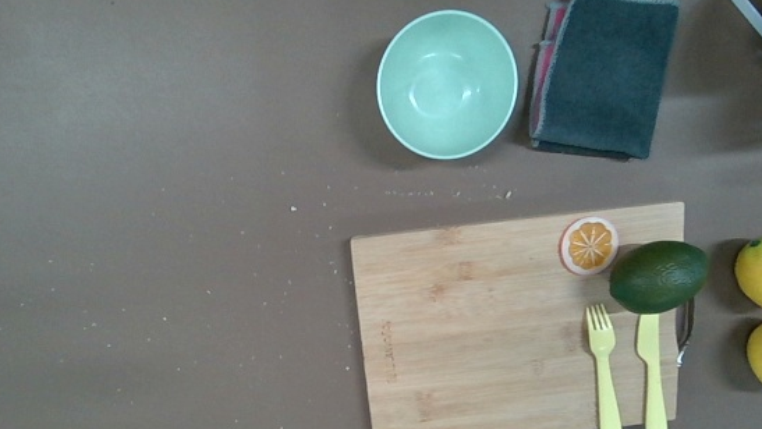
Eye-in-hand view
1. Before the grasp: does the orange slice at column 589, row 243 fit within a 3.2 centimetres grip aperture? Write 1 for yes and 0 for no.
0
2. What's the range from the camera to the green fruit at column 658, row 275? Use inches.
18.9
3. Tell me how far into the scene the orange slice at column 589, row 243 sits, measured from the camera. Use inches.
20.6
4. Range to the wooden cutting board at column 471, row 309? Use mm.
543
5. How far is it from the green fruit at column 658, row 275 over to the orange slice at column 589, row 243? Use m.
0.069
